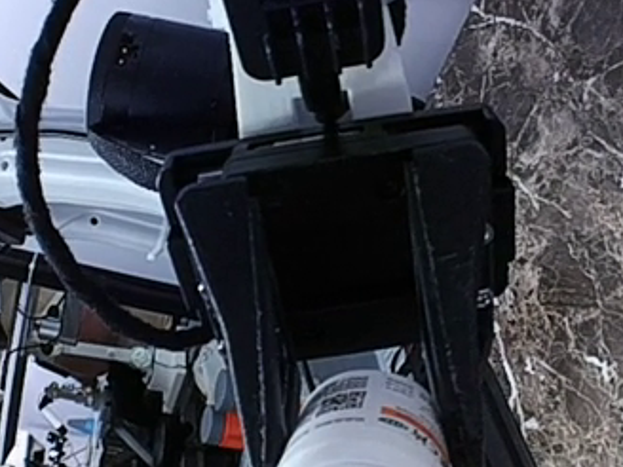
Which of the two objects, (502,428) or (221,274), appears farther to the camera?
(502,428)

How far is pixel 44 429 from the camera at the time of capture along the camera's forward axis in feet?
11.724

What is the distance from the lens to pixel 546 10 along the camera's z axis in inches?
19.48

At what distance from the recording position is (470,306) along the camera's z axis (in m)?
0.136

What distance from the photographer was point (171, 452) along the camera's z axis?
11.941ft

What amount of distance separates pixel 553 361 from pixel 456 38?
15.85 inches

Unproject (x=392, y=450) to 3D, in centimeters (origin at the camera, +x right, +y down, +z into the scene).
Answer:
(1.3, 3.5, 10.0)

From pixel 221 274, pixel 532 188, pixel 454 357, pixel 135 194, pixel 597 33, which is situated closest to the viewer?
pixel 454 357

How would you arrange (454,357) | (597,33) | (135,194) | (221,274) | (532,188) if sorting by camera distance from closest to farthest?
1. (454,357)
2. (221,274)
3. (135,194)
4. (597,33)
5. (532,188)

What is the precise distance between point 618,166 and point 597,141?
0.101ft

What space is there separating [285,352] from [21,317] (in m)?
0.917

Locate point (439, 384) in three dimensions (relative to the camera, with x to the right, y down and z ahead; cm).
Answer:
(2.5, 3.0, 12.6)

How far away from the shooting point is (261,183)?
0.547 feet

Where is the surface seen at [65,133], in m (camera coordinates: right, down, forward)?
(-0.140, -0.055, 0.351)

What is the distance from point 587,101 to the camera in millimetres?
426

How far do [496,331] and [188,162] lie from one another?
34.8cm

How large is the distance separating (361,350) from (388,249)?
0.033 m

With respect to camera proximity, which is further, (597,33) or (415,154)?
(597,33)

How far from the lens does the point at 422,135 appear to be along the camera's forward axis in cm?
17.1

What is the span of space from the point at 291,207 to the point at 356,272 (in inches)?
1.03

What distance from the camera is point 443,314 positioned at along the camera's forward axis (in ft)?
0.441

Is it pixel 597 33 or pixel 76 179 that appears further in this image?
pixel 597 33

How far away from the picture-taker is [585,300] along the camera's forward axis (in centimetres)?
39.2
